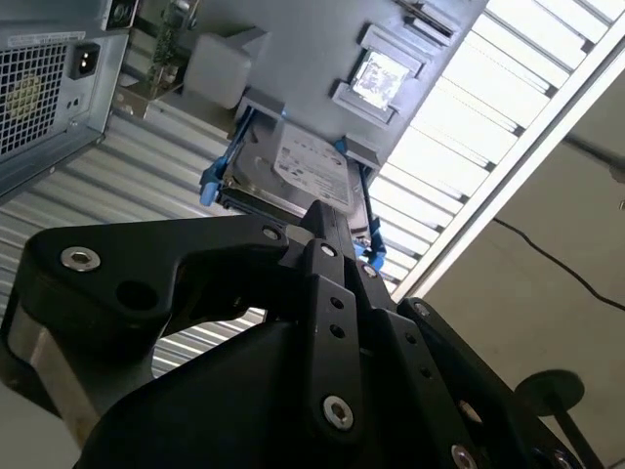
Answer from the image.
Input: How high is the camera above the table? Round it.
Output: 35 cm
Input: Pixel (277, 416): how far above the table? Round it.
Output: 31 cm
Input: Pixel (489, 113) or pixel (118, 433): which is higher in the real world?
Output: Pixel (118, 433)
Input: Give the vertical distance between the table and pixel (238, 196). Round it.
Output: 15 cm
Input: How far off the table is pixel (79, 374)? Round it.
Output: 31 cm
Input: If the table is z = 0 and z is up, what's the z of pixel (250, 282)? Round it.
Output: 27 cm
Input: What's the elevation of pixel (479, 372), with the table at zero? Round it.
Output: 29 cm
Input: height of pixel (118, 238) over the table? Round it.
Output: 28 cm
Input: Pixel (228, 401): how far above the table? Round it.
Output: 31 cm
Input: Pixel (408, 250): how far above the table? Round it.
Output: 0 cm
